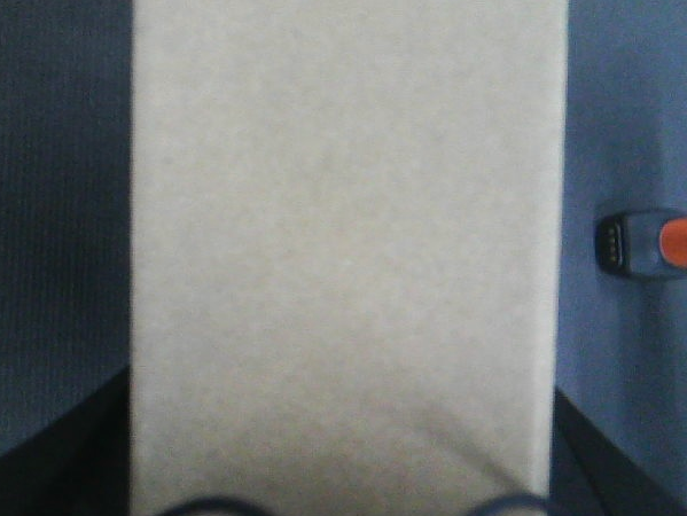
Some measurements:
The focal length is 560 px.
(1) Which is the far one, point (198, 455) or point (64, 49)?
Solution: Point (64, 49)
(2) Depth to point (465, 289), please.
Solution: About 0.076 metres
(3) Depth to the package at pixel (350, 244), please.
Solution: About 0.078 metres
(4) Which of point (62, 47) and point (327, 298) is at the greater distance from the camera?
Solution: Point (62, 47)
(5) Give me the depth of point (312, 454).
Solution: About 0.074 metres
